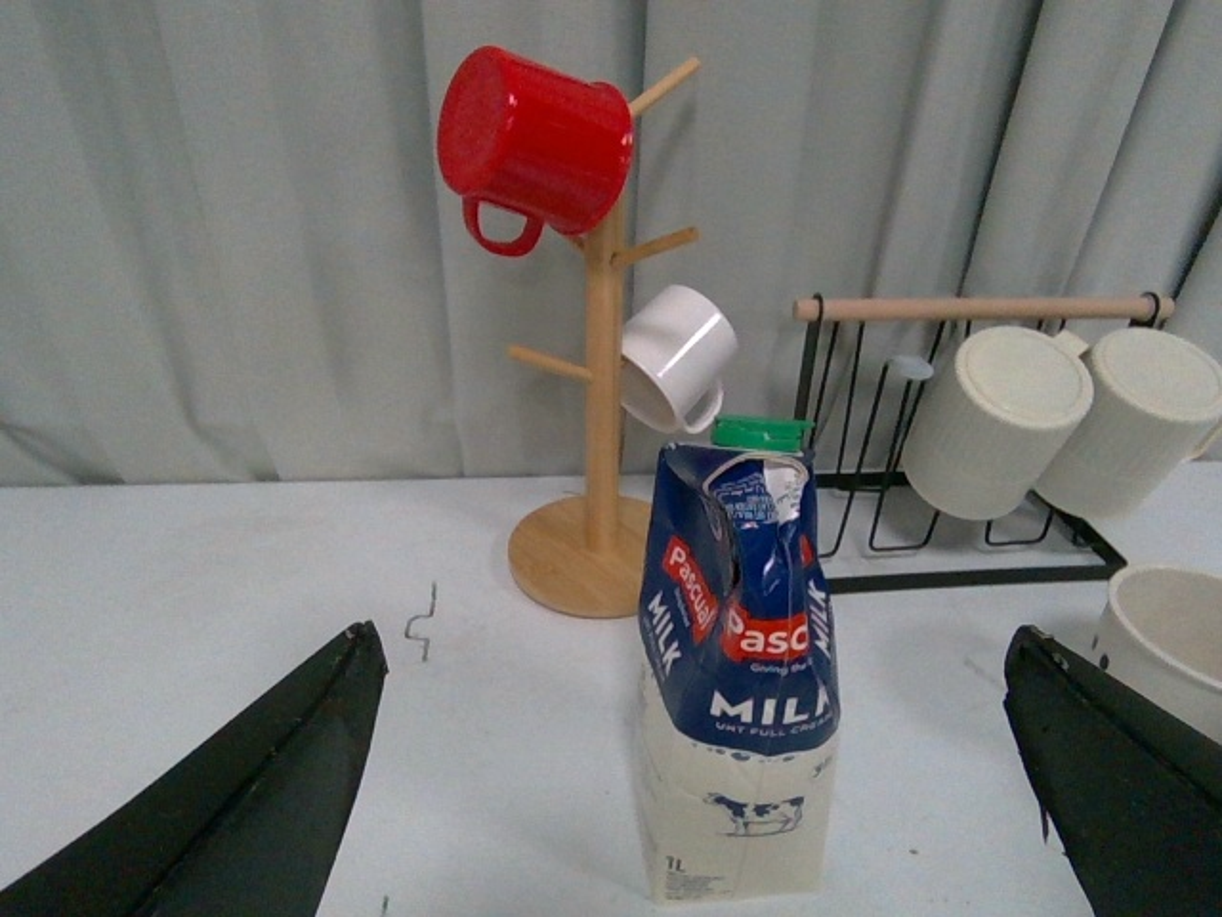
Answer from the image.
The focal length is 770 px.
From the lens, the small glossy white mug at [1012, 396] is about 407 mm away.
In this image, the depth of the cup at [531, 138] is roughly 326 mm.
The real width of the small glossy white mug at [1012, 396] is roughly 76 mm.
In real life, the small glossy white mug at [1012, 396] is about 115 mm long.
